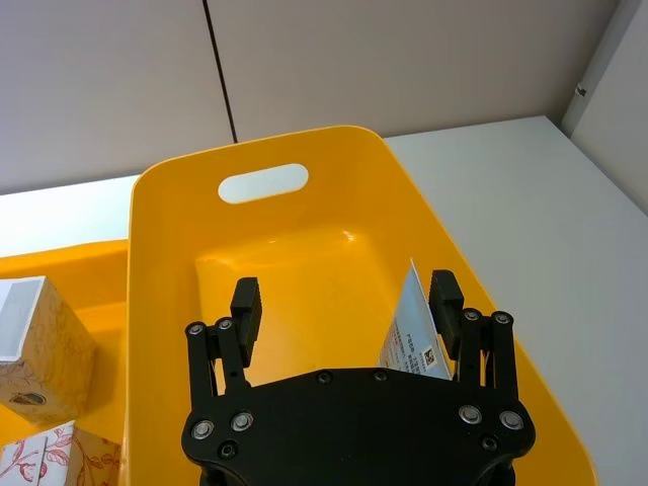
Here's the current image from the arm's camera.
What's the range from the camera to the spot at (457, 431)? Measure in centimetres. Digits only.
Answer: 10.2
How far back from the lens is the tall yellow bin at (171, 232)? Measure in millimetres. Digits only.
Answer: 334
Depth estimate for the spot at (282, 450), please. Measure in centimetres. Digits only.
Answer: 9.8
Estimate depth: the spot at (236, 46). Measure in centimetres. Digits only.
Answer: 36.9
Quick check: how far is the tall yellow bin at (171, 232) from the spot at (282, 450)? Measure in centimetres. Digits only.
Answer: 27.1
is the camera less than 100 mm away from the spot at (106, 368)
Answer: No.
